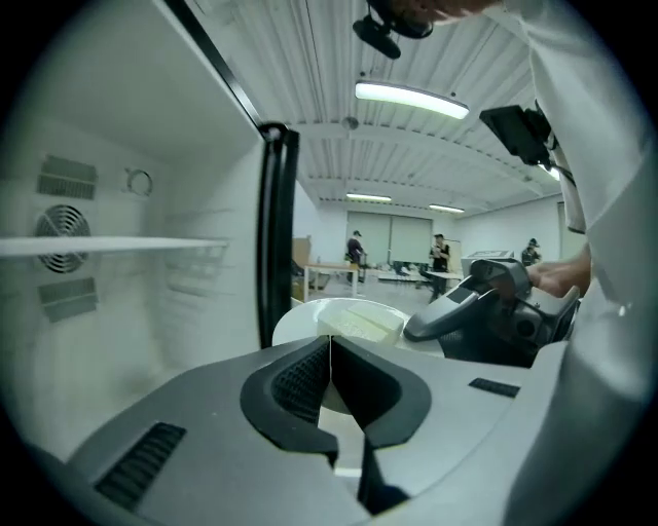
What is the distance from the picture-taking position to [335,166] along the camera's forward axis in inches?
181.08

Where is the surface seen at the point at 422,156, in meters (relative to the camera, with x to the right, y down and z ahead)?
(2.566, -2.940, 3.374)

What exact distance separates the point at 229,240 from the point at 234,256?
0.032 meters

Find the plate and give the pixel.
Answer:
(302, 321)

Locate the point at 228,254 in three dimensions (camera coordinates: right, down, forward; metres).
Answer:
(-0.193, -0.017, 0.269)

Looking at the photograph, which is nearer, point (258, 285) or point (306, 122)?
point (258, 285)

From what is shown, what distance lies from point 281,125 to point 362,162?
5.010 metres

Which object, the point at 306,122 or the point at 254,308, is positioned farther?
the point at 306,122

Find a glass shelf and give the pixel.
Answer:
(112, 245)

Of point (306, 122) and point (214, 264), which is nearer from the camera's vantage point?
point (214, 264)

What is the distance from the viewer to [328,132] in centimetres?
271.6

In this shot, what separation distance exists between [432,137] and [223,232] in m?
4.429

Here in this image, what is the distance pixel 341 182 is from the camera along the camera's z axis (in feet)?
18.592

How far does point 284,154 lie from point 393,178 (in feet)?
19.736

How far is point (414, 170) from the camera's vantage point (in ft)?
13.537

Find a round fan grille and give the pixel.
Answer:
(61, 227)

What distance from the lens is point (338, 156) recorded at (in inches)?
157.39

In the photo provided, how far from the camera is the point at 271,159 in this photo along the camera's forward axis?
0.275 metres

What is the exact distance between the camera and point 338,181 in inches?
220.50

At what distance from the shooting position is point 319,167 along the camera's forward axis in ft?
15.507
